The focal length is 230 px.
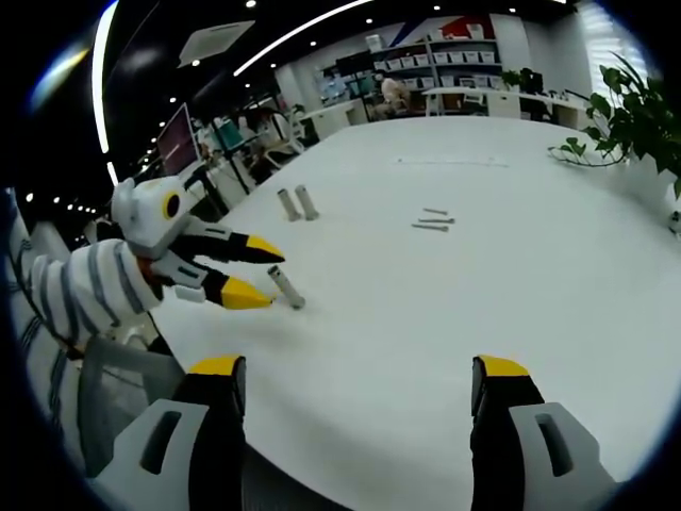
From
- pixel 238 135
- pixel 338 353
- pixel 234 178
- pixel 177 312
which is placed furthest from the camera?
pixel 234 178

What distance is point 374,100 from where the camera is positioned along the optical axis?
11.045 feet

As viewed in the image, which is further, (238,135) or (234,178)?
(234,178)

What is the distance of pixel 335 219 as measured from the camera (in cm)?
38.2

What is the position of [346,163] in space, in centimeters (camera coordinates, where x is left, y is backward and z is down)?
(1.4, -59.1, -26.9)

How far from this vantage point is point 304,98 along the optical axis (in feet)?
14.663

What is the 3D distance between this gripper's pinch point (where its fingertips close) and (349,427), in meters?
0.080

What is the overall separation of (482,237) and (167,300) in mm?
608

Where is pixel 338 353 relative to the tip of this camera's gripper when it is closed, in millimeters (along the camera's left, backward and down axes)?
(16, -79, 29)

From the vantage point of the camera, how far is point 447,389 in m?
0.150

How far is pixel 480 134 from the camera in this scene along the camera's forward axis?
0.535 m

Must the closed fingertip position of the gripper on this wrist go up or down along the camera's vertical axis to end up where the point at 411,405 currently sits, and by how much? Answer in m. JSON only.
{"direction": "down", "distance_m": 0.055}

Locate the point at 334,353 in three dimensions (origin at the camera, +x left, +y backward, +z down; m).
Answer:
(0.016, -0.206, 0.091)

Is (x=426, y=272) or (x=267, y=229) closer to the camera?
(x=426, y=272)

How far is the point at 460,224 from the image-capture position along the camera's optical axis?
0.927 ft

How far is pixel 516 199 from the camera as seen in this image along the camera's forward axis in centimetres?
28.4

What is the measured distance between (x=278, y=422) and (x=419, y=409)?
129 mm

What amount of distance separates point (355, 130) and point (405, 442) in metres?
1.096

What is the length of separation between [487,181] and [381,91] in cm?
415.9

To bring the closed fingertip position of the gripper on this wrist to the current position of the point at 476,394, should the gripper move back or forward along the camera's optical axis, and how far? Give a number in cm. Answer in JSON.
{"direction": "back", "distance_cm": 4.6}

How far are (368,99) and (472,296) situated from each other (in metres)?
4.258

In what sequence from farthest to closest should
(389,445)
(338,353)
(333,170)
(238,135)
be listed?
(238,135) → (333,170) → (338,353) → (389,445)

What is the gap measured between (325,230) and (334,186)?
167 mm

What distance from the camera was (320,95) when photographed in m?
4.364

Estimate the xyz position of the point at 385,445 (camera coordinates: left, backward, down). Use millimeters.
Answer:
(-27, -130, 144)

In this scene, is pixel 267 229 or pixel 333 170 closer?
pixel 267 229

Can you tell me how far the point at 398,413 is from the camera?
0.148 m
